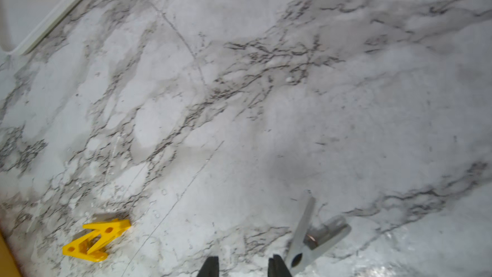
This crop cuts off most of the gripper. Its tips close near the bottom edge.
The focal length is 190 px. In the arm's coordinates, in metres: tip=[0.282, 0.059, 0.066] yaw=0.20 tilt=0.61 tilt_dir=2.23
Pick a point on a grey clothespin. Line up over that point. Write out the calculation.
Grey clothespin: at (309, 240)
Going straight down, the gripper lands at: (265, 236)
Error right in the picture ≈ 0.032 m
Error up in the picture ≈ 0.002 m
Picture right, in the arm's axes = (cos(yaw), sin(yaw)) = (cos(0.20), sin(0.20)) = (0.980, 0.199)
Picture up, in the arm's axes = (-sin(yaw), cos(yaw)) = (-0.199, 0.980)
Move = error right · picture right + error up · picture up = 0.032 · (0.980, 0.199) + 0.002 · (-0.199, 0.980) = (0.031, 0.008) m
Goal = tip + move = (0.282, 0.059) + (0.031, 0.008) = (0.313, 0.067) m
Distance to move = √(0.031² + 0.008²) = 0.032 m
Lined up to begin with (within 0.02 m)? 0.032 ≥ 0.02, so no
